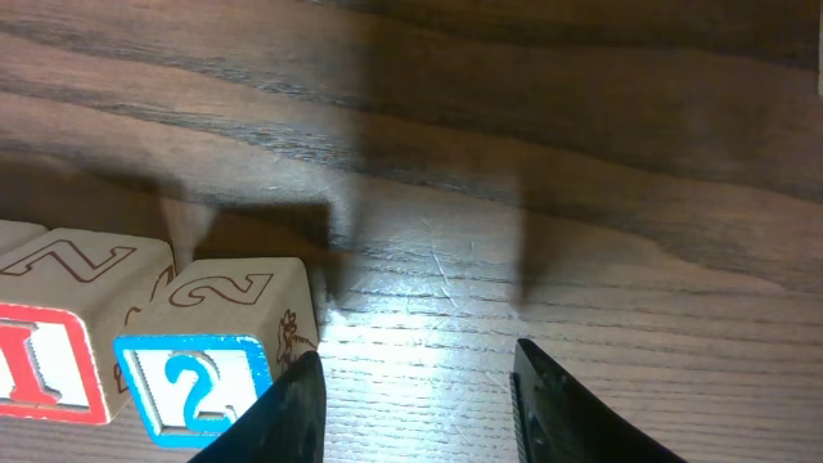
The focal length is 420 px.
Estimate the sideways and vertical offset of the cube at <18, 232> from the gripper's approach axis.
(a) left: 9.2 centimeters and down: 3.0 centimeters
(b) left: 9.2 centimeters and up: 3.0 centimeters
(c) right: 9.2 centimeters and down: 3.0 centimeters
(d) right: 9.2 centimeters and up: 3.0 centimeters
b
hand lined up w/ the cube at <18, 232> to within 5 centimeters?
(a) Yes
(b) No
b
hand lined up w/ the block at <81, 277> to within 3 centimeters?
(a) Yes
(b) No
b
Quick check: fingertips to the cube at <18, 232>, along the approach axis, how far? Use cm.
1.6 centimeters.
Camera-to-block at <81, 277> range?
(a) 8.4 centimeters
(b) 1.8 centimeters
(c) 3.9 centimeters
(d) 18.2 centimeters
a
